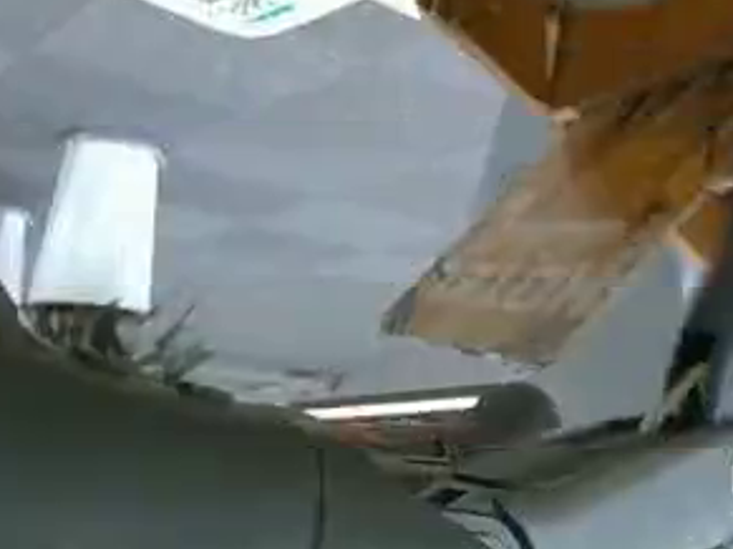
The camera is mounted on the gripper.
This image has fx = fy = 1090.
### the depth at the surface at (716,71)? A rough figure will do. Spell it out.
Fifteen centimetres

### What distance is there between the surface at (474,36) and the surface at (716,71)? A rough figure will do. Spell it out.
Four centimetres

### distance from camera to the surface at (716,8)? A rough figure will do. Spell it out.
Fifteen centimetres

